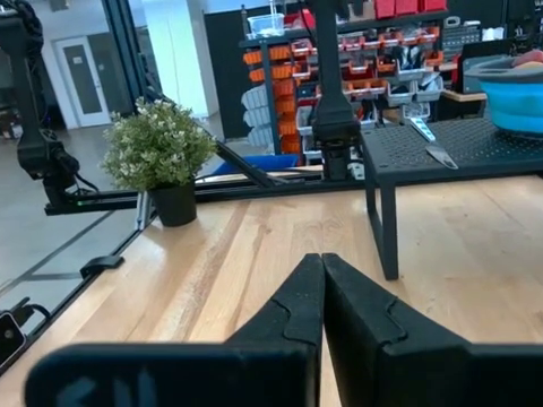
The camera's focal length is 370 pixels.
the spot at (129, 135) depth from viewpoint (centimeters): 57.3
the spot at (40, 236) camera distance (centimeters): 299.9
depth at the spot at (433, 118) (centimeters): 219.6
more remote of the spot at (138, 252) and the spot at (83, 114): spot at (83, 114)
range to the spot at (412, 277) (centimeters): 42.6
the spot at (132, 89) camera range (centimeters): 68.6
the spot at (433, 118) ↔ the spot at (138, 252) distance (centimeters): 209.6
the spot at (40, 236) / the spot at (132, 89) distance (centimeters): 286.4
